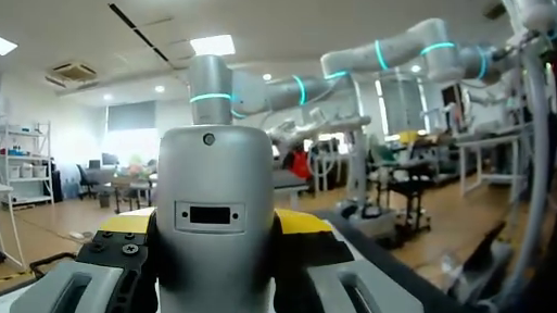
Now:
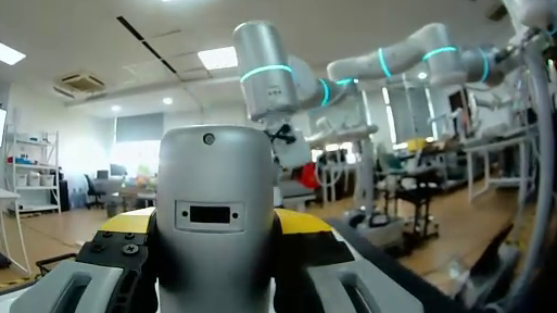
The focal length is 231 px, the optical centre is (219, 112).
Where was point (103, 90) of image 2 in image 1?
[95, 79]
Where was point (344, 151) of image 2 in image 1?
[336, 141]
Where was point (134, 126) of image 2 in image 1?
[125, 114]
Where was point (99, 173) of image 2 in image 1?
[91, 162]
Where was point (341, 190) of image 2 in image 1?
[333, 180]
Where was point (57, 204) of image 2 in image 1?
[49, 196]
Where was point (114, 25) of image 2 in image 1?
[106, 13]
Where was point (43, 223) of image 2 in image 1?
[37, 215]
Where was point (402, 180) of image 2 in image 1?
[394, 172]
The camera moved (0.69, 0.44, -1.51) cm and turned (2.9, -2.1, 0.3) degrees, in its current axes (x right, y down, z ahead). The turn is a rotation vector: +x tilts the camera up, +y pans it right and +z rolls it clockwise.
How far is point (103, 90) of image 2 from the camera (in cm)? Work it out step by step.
Match in image 1: (95, 79)
Lens distortion: too large to triangulate
Depth by eye ≈ 438.3 cm
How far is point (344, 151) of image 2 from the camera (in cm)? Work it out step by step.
Match in image 1: (336, 141)
Lens distortion: too large to triangulate
Depth by eye ≈ 467.9 cm
